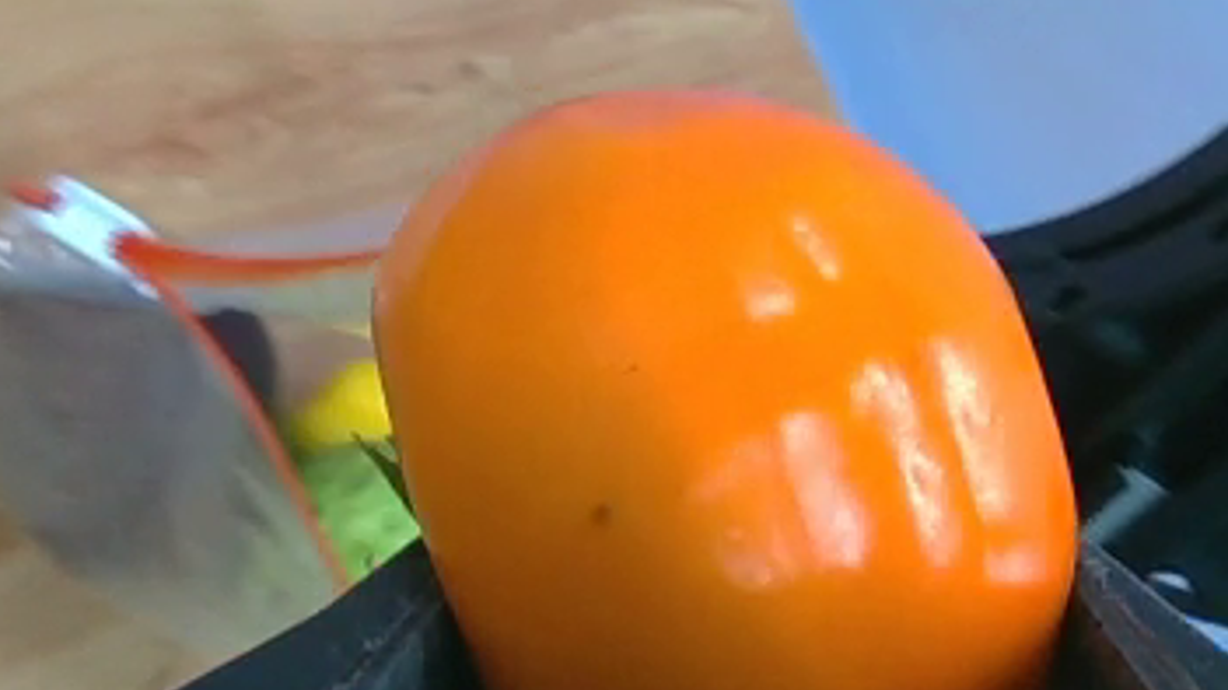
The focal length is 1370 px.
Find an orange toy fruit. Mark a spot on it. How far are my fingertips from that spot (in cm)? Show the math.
Where the fingertips would meet: pixel (780, 554), depth ≈ 14.9 cm
Orange toy fruit: pixel (739, 474), depth ≈ 10.2 cm
Ahead = object depth − fingertip depth = 10.2 − 14.9 = -4.7 cm
Right of the fingertips ≈ -0.3 cm
Down from the fingertips ≈ -1.2 cm
Distance = √(ahead² + right² + down²) = √((-4.7)² + (-0.3)² + (-1.2)²) = 4.9 cm
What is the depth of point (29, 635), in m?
0.39
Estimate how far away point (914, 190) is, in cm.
11.8
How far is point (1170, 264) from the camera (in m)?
0.26
